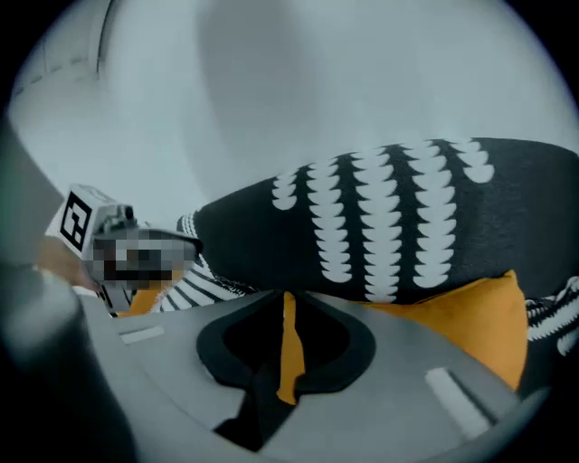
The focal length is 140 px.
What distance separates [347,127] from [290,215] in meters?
0.159

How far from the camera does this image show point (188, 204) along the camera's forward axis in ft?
1.675

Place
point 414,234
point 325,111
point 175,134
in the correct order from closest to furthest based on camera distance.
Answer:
point 414,234
point 325,111
point 175,134

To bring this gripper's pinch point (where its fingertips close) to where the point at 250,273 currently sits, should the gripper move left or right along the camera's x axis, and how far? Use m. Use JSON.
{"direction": "left", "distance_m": 0.097}

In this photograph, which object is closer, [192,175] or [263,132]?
[263,132]

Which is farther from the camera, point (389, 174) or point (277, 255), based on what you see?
point (277, 255)

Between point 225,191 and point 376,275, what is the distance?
39.1 cm

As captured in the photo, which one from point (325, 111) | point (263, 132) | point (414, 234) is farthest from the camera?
point (263, 132)

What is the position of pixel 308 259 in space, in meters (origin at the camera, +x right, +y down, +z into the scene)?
(0.033, 0.051, 0.224)

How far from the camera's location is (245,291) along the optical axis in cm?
40.3

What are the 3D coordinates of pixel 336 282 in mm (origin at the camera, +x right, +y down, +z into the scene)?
(78, 89, 210)

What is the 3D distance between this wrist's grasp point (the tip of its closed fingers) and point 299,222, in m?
0.124

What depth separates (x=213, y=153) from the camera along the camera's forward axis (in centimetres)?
29.8

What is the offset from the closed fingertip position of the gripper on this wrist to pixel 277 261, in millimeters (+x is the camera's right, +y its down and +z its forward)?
(-17, 14, 163)

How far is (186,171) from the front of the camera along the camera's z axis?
0.394m

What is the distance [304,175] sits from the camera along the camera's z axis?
194 millimetres

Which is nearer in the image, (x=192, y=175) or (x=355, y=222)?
(x=355, y=222)

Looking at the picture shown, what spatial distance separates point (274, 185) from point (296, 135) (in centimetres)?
9.3

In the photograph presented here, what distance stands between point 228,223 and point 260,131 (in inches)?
8.66

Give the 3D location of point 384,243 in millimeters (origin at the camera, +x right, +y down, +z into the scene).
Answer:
(120, 19, 151)

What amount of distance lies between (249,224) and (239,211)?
0.041 metres

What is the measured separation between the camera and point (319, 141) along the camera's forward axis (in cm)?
19.4

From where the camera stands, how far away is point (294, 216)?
213mm

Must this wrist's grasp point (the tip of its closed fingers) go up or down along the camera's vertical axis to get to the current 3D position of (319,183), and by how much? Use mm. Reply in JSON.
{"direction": "up", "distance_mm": 115}

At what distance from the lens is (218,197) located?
1.257 feet

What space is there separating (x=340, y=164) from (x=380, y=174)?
0.053 meters

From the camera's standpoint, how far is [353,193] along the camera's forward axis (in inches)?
6.21
